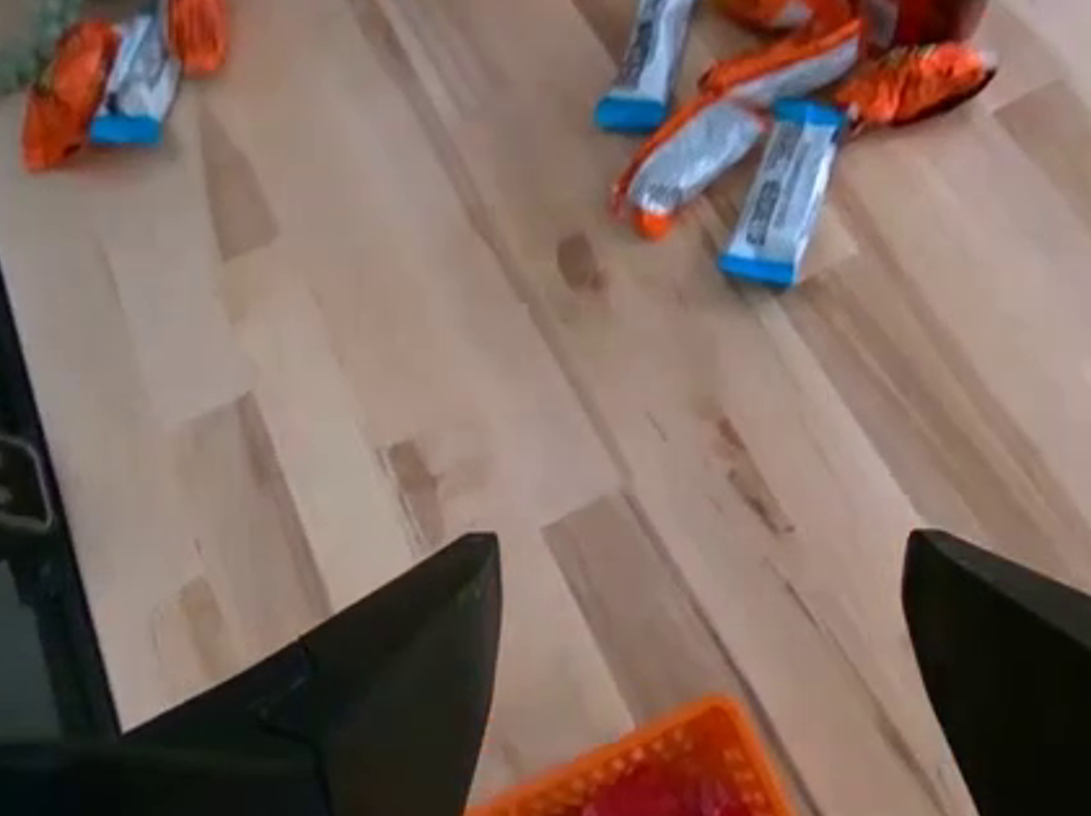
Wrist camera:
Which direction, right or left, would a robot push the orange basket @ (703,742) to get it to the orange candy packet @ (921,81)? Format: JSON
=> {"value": "right"}
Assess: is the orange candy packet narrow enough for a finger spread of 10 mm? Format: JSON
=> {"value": false}
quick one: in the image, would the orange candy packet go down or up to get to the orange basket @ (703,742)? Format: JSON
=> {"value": "down"}
